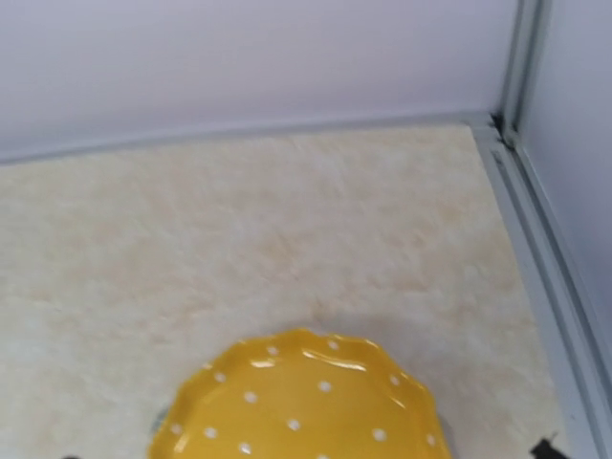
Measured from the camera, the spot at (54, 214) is 0.513 m away.
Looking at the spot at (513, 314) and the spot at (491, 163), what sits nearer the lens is the spot at (513, 314).
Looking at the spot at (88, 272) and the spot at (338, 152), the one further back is the spot at (338, 152).
